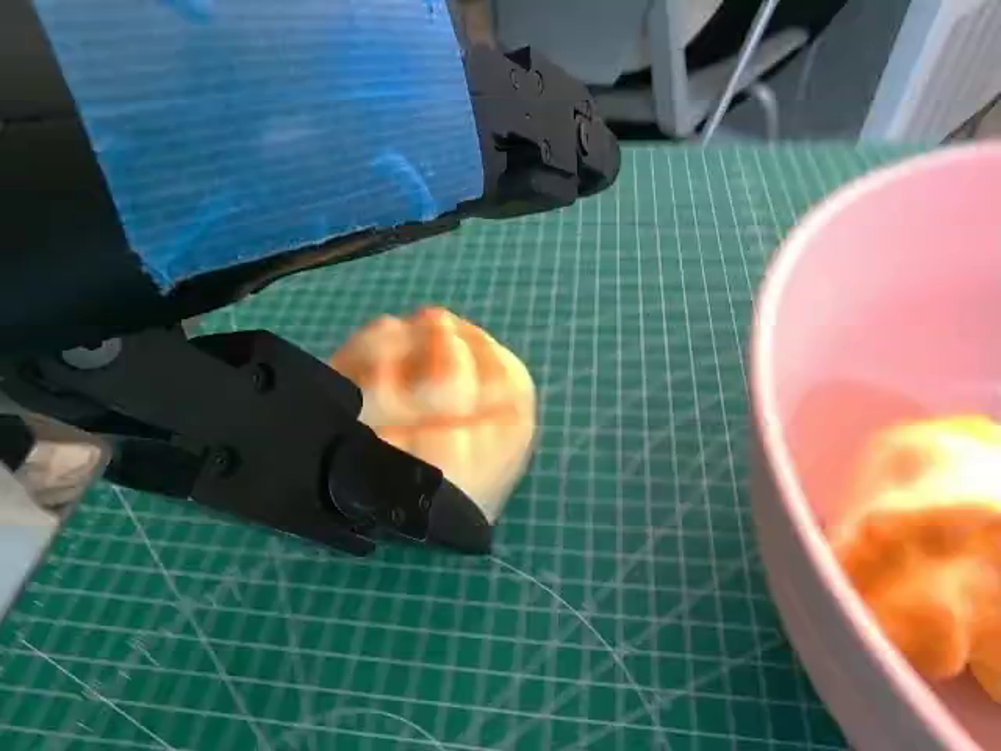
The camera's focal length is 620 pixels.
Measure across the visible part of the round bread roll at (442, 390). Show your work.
Actual size ≈ 6.6 cm
Edge pixels: (361, 328), (530, 458)
Apparent size = √((530 − 361)² + (458 − 328)²) = 213 px
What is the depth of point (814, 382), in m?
0.17
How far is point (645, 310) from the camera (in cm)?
25.2
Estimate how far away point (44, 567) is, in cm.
19.4
